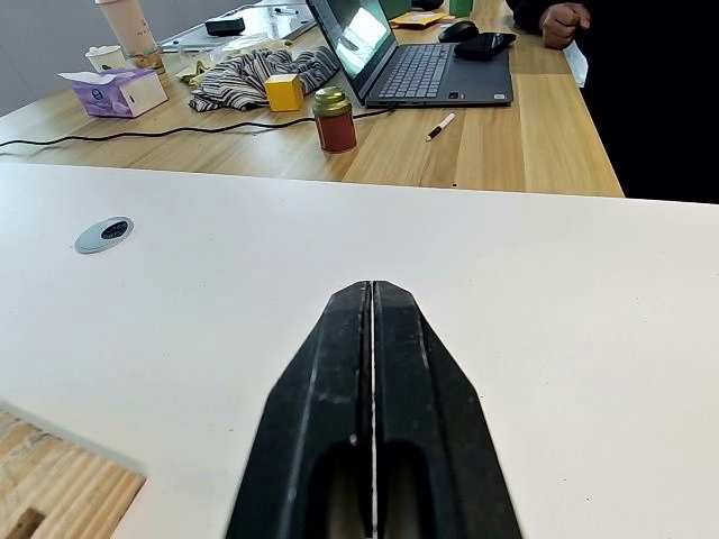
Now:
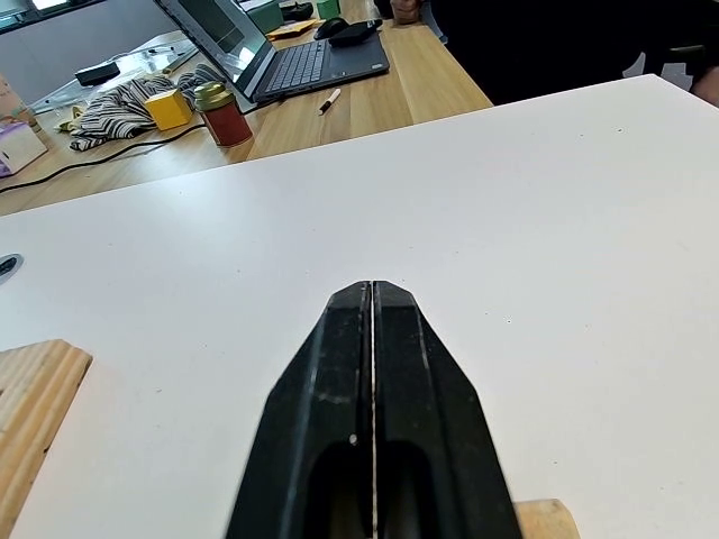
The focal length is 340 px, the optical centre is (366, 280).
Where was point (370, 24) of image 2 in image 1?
[499, 38]
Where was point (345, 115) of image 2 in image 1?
[453, 148]
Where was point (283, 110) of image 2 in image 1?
[392, 122]
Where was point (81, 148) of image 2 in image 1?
[198, 109]
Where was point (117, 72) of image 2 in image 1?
[242, 28]
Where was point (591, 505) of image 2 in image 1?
out of view
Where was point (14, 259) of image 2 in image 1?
[125, 224]
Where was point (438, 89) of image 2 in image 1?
[560, 145]
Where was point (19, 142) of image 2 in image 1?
[145, 88]
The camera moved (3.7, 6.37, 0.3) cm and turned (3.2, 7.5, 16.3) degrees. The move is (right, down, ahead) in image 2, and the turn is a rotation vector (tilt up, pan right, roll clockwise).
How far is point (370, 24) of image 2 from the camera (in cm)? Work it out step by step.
Same point in image 1: (499, 38)
Lens distortion: small
Corrected for the turn = (499, 38) rotated by (-3.2, -7.5, -16.3) degrees = (382, 52)
Shift in y = 52 − 24 = 28 px
Pixels from centre = 52 − 280 = -228 px
Depth = (focal length × move down − pixels from centre × move ahead) ÷ shift = (340 × 6.37 − (-228) × 0.3) ÷ 28 = (2165.8 − (-68.4)) ÷ 28 = 2234.2 ÷ 28 = 79.8 cm
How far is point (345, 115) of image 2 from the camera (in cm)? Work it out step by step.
Same point in image 1: (453, 148)
Lens distortion: small
Corrected for the turn = (453, 148) rotated by (-3.2, -7.5, -16.3) degrees = (370, 159)
Shift in y = 159 − 115 = 44 px
Pixels from centre = 159 − 280 = -121 px
Depth = (focal length × move down − pixels from centre × move ahead) ÷ shift = (340 × 6.37 − (-121) × 0.3) ÷ 44 = (2165.8 − (-36.3)) ÷ 44 = 2202.1 ÷ 44 = 50.0 cm
